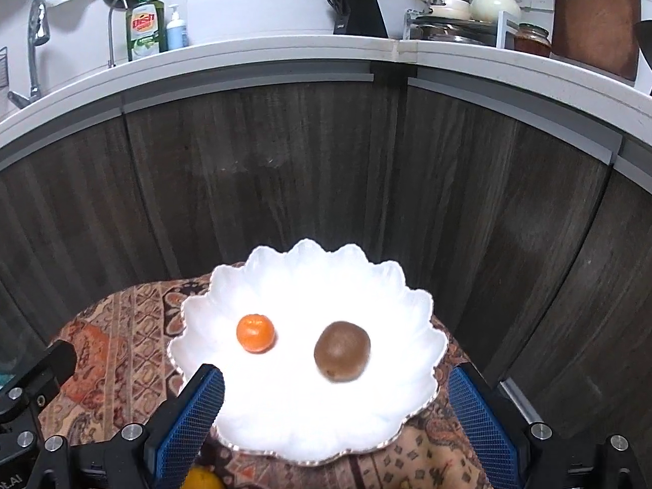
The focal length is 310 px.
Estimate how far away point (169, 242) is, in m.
0.493
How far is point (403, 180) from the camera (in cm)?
52.5
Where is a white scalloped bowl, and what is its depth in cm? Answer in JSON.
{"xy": [281, 409], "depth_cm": 30.2}
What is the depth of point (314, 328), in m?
0.378
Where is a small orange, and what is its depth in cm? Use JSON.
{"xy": [253, 331], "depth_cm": 33.8}
